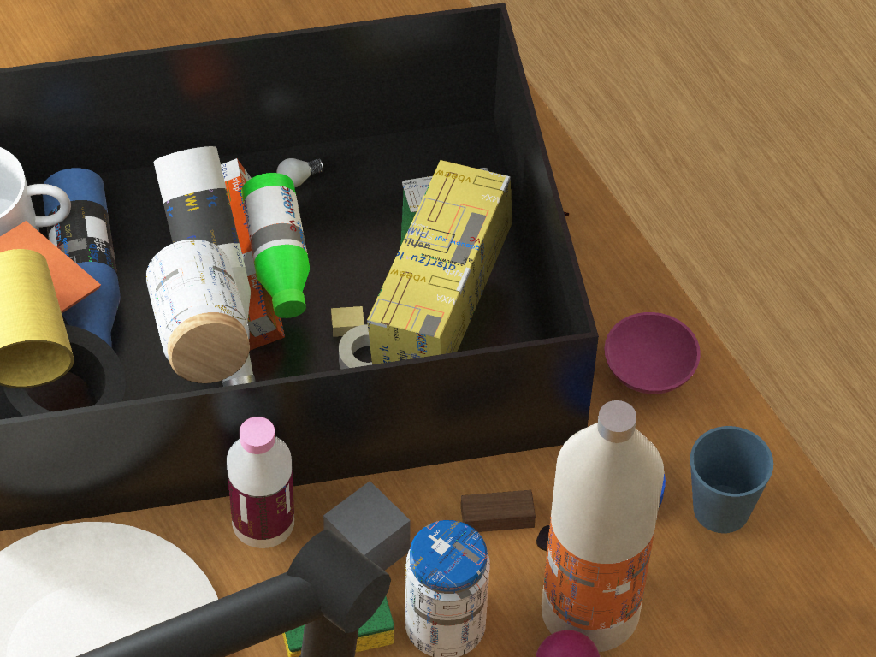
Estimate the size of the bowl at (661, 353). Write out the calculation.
Actual size: about 8.9 cm
Endpoints: (605, 353), (700, 353)
Size in the image = 700 - 605 = 95 px
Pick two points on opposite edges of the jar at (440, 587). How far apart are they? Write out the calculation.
Actual size: about 7.0 cm
Endpoints: (405, 587), (487, 589)
Size in the image = sqrt((487 - 405)^2 + (589 - 587)^2) = 82 px
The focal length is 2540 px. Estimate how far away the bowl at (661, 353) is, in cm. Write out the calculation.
Depth = focal length * actual size / size in the image = 2540 * 8.9 / 95 = 238.0 cm
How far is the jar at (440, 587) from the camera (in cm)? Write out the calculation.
Depth = focal length * actual size / size in the image = 2540 * 7.0 / 82 = 216.8 cm
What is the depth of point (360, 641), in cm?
221.8
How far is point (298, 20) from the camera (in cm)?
266.4
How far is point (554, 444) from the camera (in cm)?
236.0
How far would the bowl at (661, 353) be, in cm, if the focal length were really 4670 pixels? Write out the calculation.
Depth = focal length * actual size / size in the image = 4670 * 8.9 / 95 = 437.5 cm
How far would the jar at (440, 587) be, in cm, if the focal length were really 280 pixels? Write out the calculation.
Depth = focal length * actual size / size in the image = 280 * 7.0 / 82 = 23.9 cm
